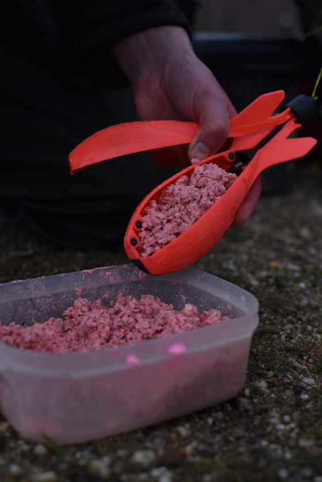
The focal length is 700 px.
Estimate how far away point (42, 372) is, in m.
0.438
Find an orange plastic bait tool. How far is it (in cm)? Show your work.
Position in the image: (239, 159)
Edges: (129, 223), (313, 115)
Apparent span = √((313 − 129)² + (223 − 115)²) = 213 px
Real span ≈ 17.0 cm
Distance = focal length × real span / apparent span = 700 × 17.0 / 213 = 55.9 cm
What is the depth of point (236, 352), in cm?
47.8
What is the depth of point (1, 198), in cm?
71.4
